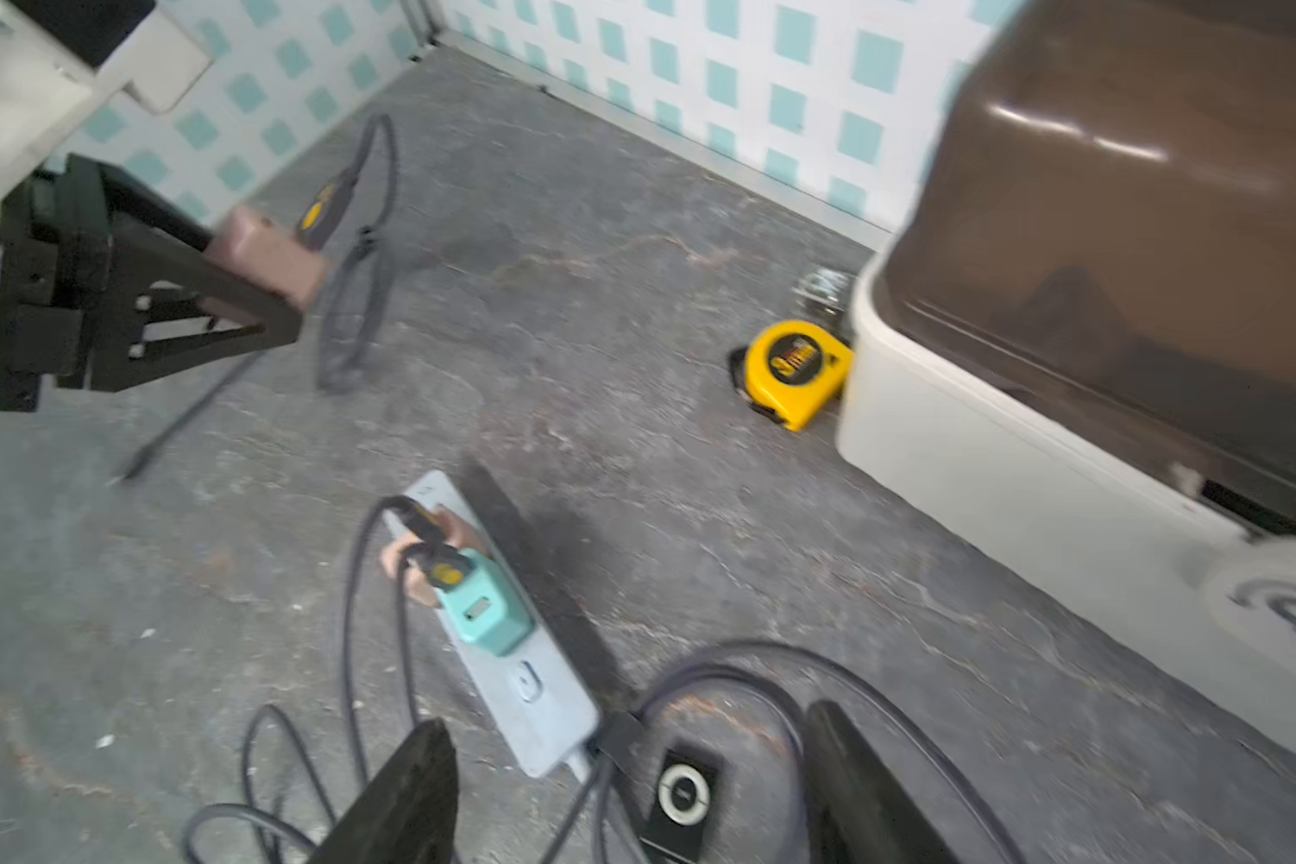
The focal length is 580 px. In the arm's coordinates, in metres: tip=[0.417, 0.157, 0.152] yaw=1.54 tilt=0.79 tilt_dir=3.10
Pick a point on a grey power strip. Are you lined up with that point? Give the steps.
Grey power strip: at (550, 726)
Spot straight below the gripper: (616, 682)
Offset right in the picture ≈ -0.032 m
Offset up in the picture ≈ -0.015 m
Picture right, in the arm's axes = (cos(yaw), sin(yaw)) = (cos(1.54), sin(1.54)) = (0.031, 1.000)
Picture up, in the arm's axes = (-sin(yaw), cos(yaw)) = (-1.000, 0.031)
Move = offset right × picture right + offset up × picture up = -0.032 × (0.031, 1.000) + (-0.015) × (-1.000, 0.031) = (0.014, -0.032) m
New position = tip + move = (0.417, 0.157) + (0.014, -0.032) = (0.431, 0.125) m
Distance to move = √(0.014² + (-0.032)²) = 0.035 m
Lined up (within 0.02 m)? 0.035 ≥ 0.02, so no
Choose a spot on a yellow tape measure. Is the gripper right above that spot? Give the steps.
Yellow tape measure: at (795, 369)
Spot straight below the gripper: (616, 682)
Offset right in the picture ≈ 0.103 m
Offset up in the picture ≈ 0.161 m
Picture right, in the arm's axes = (cos(yaw), sin(yaw)) = (cos(1.54), sin(1.54)) = (0.031, 1.000)
Picture up, in the arm's axes = (-sin(yaw), cos(yaw)) = (-1.000, 0.031)
Move = offset right × picture right + offset up × picture up = 0.103 × (0.031, 1.000) + 0.161 × (-1.000, 0.031) = (-0.158, 0.108) m
New position = tip + move = (0.417, 0.157) + (-0.158, 0.108) = (0.259, 0.265) m
Distance to move = √((-0.158)² + 0.108²) = 0.191 m
Lined up (within 0.02 m)? 0.191 ≥ 0.02, so no
